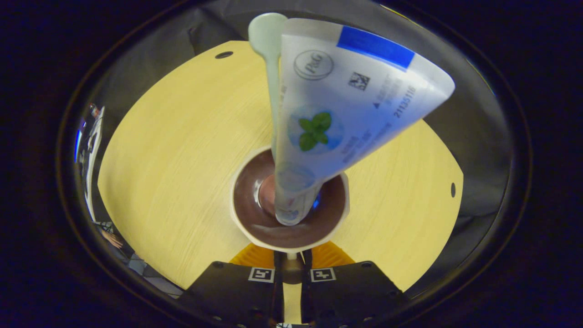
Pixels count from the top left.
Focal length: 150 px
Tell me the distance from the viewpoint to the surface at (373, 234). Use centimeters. Depth: 24.9 cm.
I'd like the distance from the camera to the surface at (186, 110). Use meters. About 0.254 m from the camera.
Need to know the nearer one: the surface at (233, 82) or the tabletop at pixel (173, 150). The tabletop at pixel (173, 150) is nearer.
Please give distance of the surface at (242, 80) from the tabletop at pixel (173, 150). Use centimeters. 24.6 cm
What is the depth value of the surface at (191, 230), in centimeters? Maybe 20.6 cm.
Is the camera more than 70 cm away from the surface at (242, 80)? No.
